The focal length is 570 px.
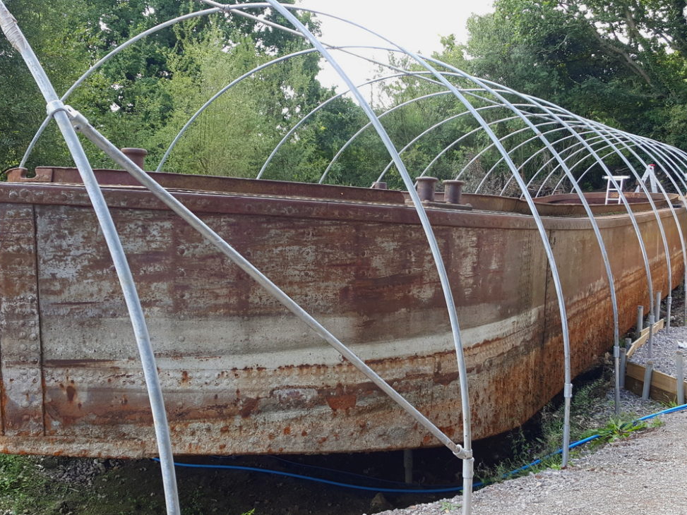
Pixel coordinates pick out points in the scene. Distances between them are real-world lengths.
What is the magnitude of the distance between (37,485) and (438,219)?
4.13 meters

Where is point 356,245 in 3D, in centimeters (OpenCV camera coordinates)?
(10, -9, 430)

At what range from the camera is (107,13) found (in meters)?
26.3

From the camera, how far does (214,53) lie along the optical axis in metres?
19.8

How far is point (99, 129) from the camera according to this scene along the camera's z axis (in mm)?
15915

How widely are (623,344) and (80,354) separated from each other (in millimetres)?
8463

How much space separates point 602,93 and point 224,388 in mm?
24567

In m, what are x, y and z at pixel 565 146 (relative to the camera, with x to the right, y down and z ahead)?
(9.83, -4.92, 25.29)

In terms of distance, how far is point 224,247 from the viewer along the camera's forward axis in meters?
2.42

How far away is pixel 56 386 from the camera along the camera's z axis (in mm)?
3788

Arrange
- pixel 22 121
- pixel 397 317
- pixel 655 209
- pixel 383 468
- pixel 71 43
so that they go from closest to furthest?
1. pixel 397 317
2. pixel 383 468
3. pixel 655 209
4. pixel 22 121
5. pixel 71 43

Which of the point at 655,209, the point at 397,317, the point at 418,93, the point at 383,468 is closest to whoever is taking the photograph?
the point at 397,317

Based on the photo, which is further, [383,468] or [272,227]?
[383,468]

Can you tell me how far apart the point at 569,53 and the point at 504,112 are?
14.6 feet

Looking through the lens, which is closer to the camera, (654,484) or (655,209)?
(654,484)

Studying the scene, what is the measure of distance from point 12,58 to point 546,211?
11.4 metres

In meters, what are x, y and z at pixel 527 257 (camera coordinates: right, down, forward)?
(1.82, 0.00, 5.65)

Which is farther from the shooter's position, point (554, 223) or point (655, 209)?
point (655, 209)

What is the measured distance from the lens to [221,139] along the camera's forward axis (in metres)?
18.9

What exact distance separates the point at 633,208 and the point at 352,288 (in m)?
8.58

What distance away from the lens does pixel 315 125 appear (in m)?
26.0

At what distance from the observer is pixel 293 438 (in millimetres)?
4216

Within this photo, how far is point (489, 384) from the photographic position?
17.0ft
